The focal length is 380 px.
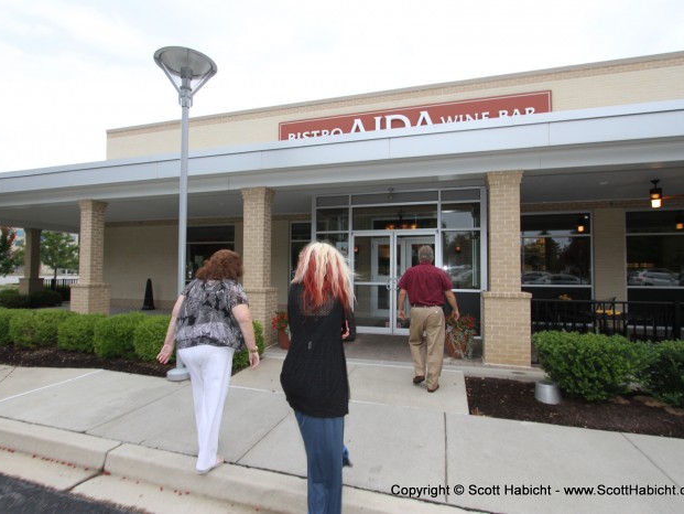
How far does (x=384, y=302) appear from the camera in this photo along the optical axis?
9.14 meters

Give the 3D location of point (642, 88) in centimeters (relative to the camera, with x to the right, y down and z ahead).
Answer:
(725, -405, 923)

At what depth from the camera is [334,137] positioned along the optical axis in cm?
688

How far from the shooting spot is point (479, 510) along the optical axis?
268 cm

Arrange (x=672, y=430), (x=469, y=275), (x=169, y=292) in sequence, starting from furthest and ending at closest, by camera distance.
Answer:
(x=169, y=292)
(x=469, y=275)
(x=672, y=430)

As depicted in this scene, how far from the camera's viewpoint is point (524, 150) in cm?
609

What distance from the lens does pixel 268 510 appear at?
112 inches

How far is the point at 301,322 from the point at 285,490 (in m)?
1.48

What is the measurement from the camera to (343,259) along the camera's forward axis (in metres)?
2.42

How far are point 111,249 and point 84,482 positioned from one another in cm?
1415

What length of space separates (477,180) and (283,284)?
712 cm

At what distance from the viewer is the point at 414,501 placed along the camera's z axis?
9.06 feet

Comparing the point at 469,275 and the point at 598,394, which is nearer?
the point at 598,394

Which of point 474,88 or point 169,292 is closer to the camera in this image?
point 474,88

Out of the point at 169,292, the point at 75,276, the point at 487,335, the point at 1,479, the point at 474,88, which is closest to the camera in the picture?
the point at 1,479

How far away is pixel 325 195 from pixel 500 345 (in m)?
5.27

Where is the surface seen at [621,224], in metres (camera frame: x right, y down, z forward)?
(7.18, -0.84, 9.81)

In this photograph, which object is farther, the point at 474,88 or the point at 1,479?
the point at 474,88

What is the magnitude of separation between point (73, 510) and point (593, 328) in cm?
860

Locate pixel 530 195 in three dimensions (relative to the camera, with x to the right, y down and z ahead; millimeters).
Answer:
(4539, -1477, 9197)

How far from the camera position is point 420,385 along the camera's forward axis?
5231 mm

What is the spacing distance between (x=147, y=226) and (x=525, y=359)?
13826 millimetres

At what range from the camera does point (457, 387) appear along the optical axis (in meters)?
5.13
